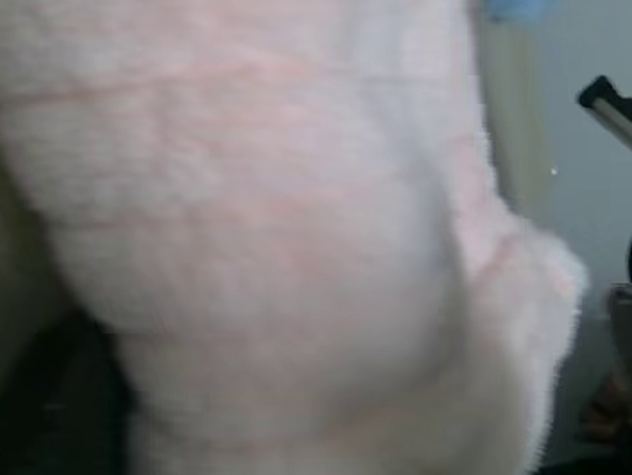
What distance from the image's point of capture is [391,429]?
0.08m

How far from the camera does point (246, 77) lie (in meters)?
0.07

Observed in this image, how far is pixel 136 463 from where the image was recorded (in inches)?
3.03

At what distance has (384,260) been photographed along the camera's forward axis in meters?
0.08

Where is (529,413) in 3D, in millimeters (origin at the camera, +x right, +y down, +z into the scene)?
(27, 22, 89)

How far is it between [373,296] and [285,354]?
0.01m

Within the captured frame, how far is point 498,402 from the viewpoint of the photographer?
8.6cm

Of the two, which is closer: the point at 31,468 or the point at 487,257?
the point at 31,468

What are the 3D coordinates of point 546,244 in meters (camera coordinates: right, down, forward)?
(0.042, 0.001, 0.127)

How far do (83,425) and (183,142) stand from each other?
29 mm

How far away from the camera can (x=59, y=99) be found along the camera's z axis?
68 mm

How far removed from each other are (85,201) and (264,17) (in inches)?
1.00

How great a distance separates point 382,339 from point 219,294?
20mm

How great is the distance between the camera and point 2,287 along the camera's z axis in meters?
0.08

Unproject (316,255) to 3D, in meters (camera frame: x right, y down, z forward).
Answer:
(0.000, 0.002, 0.072)

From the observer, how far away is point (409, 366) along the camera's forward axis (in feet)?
0.27

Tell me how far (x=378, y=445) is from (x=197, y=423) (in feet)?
0.07

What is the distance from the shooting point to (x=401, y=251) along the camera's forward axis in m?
0.08

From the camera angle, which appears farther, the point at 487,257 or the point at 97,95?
the point at 487,257

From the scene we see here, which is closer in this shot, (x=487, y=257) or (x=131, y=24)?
(x=131, y=24)
